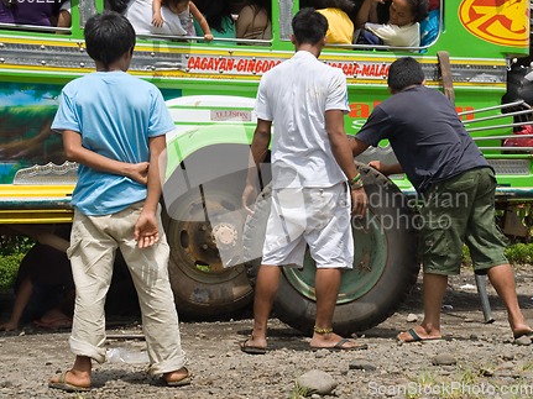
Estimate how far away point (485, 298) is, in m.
13.867
